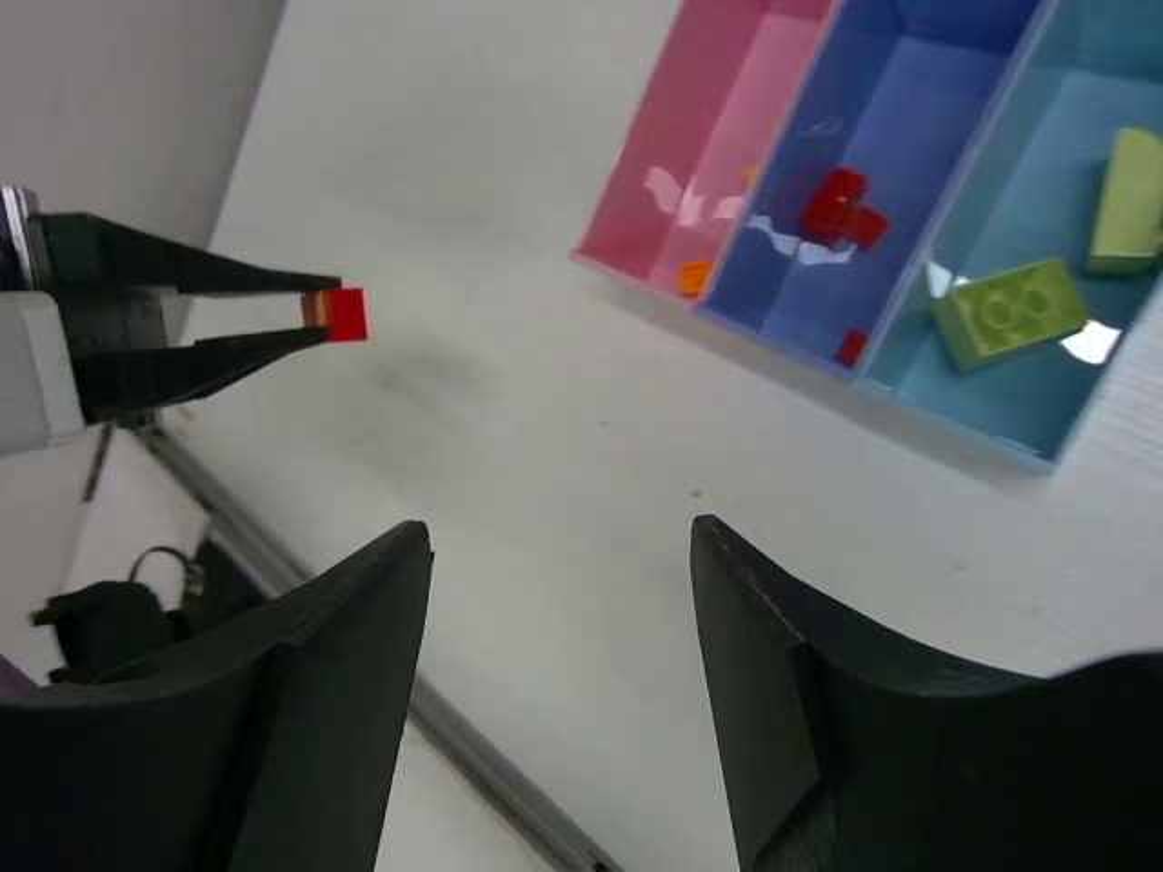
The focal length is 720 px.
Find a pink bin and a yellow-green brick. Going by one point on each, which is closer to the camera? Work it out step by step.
Pink bin: pixel (736, 55), depth ≈ 37.0 cm
Yellow-green brick: pixel (994, 317), depth ≈ 29.6 cm
Depths: 29.6 < 37.0
Answer: yellow-green brick
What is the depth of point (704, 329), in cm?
38.8
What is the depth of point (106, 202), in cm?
65.2
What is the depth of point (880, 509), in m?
0.34
